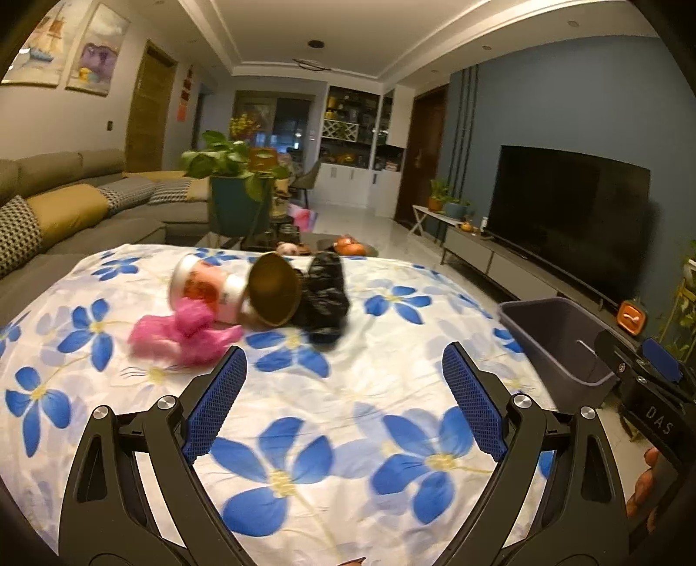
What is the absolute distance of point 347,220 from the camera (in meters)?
3.783

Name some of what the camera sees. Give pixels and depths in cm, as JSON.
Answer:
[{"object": "crumpled black bag", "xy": [324, 300], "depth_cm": 28.8}, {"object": "gold-lined paper bowl", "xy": [273, 289], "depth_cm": 29.7}, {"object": "tipped white-and-orange cup", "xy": [209, 289], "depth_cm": 25.0}, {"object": "pink bag", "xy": [182, 333], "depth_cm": 20.0}, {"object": "flowered cloth", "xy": [330, 392], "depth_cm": 22.0}]

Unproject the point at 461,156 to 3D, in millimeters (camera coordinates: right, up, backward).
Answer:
(1371, 1443, -2681)

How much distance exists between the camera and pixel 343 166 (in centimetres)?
468.1

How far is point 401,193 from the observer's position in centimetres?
437.3

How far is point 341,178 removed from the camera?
4.759 m

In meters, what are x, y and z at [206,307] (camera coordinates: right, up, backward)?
(-0.132, -0.027, -0.227)

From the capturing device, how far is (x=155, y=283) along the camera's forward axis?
304 mm

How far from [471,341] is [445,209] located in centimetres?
257.2

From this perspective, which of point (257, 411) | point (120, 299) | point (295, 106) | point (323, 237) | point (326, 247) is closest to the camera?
point (257, 411)

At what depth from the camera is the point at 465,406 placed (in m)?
0.081

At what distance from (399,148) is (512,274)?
3493 millimetres

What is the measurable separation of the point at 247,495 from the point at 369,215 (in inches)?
177.31

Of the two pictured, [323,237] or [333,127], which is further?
[333,127]

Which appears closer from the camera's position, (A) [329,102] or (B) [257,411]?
(B) [257,411]

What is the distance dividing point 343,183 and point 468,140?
106.25 inches

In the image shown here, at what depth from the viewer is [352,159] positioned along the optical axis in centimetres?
469.7

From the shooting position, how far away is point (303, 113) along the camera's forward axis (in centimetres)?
423.9
